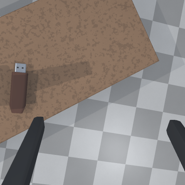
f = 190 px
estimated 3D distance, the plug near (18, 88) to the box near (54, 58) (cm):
4
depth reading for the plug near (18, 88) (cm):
14
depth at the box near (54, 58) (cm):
15
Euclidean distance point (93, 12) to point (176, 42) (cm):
10
